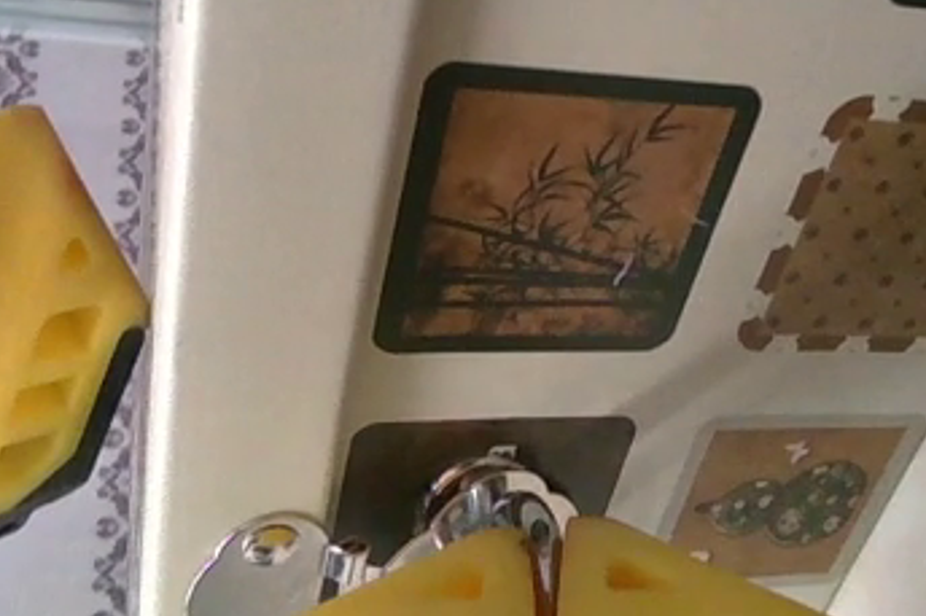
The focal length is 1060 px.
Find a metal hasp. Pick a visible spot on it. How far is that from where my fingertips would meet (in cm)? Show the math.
Where the fingertips would meet: at (535, 580), depth ≈ 9.3 cm
Metal hasp: at (278, 566), depth ≈ 9.5 cm
Forward = object depth − fingertip depth = 9.5 − 9.3 = 0.2 cm
Right of the fingertips ≈ -2.3 cm
Down from the fingertips ≈ -0.1 cm
Distance = √(forward² + right² + down²) = √(0.2² + (-2.3)² + (-0.1)²) = 2.3 cm
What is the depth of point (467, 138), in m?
0.08
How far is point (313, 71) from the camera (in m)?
0.07
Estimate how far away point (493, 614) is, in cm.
7.3
